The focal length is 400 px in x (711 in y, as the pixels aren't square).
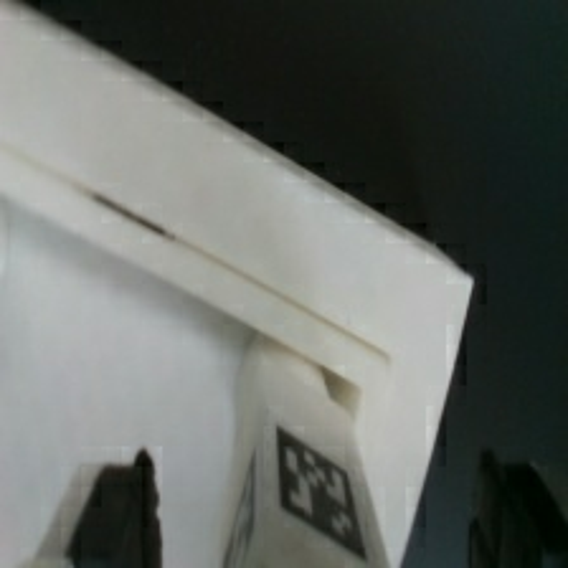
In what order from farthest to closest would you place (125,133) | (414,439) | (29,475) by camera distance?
(29,475), (414,439), (125,133)

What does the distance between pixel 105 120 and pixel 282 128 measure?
5.7cm

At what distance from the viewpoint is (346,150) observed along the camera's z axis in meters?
0.14

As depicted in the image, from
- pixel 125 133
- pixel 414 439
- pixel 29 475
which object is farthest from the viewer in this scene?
pixel 29 475

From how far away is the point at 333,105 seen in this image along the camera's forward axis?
13.8 cm

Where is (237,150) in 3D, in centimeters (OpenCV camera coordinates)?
(-1.4, -2.0, 11.0)

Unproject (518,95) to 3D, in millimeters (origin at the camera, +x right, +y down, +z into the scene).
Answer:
(82, -37, 143)

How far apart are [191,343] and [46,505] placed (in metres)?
0.07

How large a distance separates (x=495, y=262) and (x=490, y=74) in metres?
0.04

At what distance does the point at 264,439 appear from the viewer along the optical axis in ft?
0.28

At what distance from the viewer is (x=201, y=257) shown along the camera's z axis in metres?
0.11

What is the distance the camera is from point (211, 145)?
0.11 metres

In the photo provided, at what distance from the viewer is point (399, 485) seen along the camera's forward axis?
0.426 ft

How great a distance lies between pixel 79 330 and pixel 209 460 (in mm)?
53

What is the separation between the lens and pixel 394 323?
0.12 meters

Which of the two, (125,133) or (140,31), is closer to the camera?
(125,133)

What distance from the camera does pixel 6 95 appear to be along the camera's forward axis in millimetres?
105

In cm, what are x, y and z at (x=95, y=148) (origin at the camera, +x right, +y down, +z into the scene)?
(-5.2, -2.0, 10.8)

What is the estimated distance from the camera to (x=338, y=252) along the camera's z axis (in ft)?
0.38

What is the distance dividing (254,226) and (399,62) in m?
0.06

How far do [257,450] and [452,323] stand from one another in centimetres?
7.0

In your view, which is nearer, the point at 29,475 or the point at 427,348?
the point at 427,348

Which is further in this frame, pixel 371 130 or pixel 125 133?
pixel 371 130
